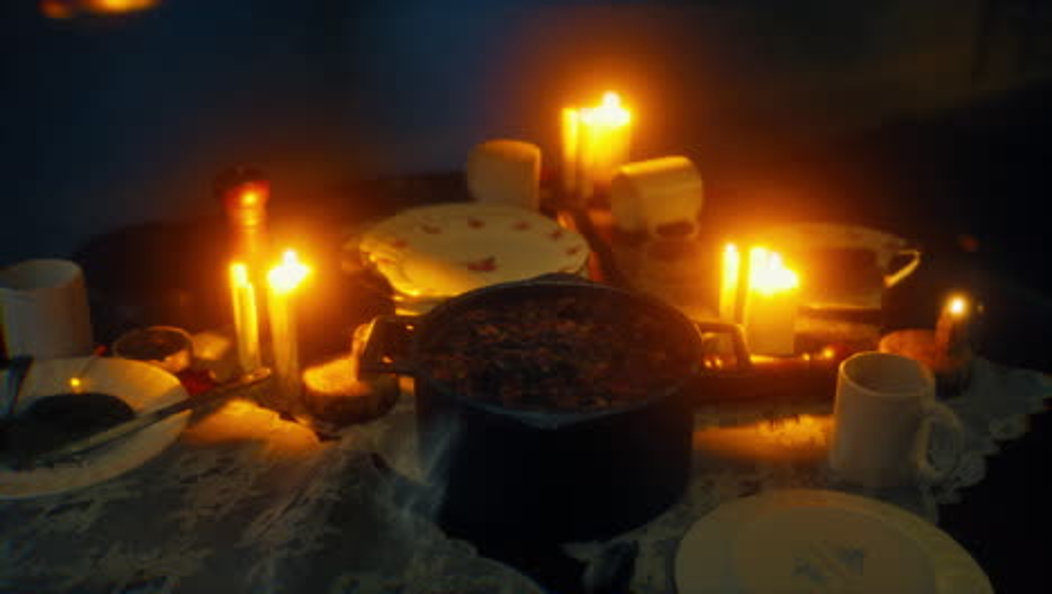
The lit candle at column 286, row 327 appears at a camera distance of 143.6 centimeters.
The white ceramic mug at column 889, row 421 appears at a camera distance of 131.2 centimeters.
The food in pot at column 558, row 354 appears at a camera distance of 130.8 centimeters.
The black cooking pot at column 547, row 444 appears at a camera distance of 119.6 centimeters.
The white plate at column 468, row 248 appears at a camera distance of 164.8 centimeters.
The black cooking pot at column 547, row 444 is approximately 25.3 centimeters in width.
